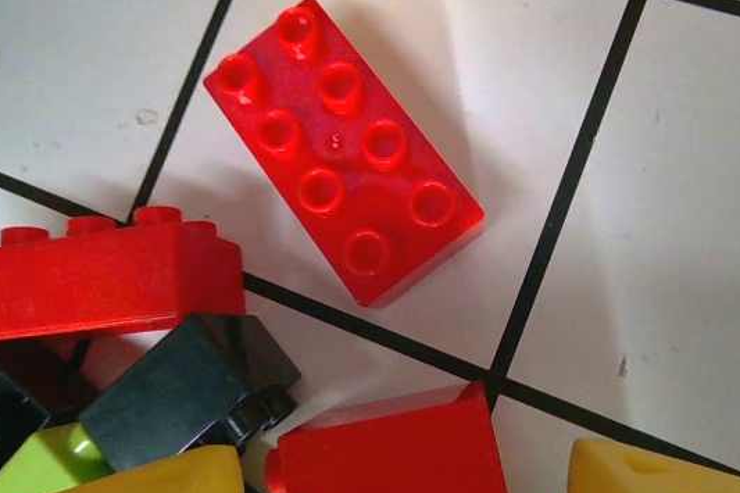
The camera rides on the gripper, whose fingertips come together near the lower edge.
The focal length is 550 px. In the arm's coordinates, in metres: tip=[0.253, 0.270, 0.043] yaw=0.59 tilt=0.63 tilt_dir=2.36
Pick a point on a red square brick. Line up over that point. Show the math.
Red square brick: pixel (390, 479)
Where the gripper would land: (403, 469)
Offset right in the image ≈ -0.002 m
Offset up in the image ≈ -0.001 m
Image right, in the arm's axes = (cos(yaw), sin(yaw)) = (cos(0.59), sin(0.59)) = (0.831, 0.556)
Image up, in the arm's axes = (-sin(yaw), cos(yaw)) = (-0.556, 0.831)
Move = offset right × image right + offset up × image up = -0.002 × (0.831, 0.556) + (-0.001) × (-0.556, 0.831) = (-0.001, -0.002) m
Goal = tip + move = (0.253, 0.270) + (-0.001, -0.002) = (0.252, 0.268) m
Length of the move = √((-0.001)² + (-0.002)²) = 0.002 m
Already lined up (within 0.02 m)? 0.002 < 0.02, so yes
